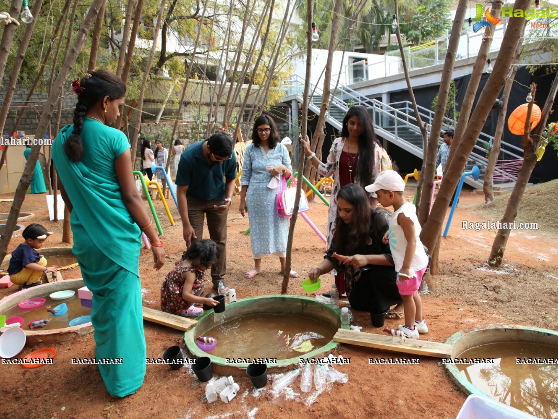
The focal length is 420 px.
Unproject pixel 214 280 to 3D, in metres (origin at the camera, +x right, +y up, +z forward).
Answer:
(-0.59, -0.65, 3.81)

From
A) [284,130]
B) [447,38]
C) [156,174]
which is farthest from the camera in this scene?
[284,130]

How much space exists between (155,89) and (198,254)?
13.2 metres

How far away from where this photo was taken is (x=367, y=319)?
2975 mm

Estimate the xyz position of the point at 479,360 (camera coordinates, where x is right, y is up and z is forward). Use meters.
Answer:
(1.23, -0.92, 2.54)

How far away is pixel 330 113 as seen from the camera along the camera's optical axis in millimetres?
16871

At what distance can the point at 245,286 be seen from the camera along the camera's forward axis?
3.95m

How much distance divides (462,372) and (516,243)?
14.1 feet

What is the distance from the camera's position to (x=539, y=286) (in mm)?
3875

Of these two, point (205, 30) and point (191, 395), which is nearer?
point (191, 395)

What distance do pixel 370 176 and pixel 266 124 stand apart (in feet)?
3.72

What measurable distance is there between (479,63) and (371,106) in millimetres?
12707

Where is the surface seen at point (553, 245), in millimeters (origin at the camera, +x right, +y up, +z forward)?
(3874, -513, 5858)

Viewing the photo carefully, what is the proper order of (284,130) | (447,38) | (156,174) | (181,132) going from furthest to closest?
(284,130) > (181,132) > (447,38) > (156,174)

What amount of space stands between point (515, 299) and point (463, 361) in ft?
4.46

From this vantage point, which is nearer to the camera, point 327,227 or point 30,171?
point 30,171

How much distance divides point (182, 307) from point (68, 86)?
11181 millimetres

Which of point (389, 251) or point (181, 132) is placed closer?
point (389, 251)

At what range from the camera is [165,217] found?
7.84 m

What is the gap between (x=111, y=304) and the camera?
2.12 metres

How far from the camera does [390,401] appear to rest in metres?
2.05

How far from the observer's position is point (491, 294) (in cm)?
365

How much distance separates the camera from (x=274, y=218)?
4090 mm
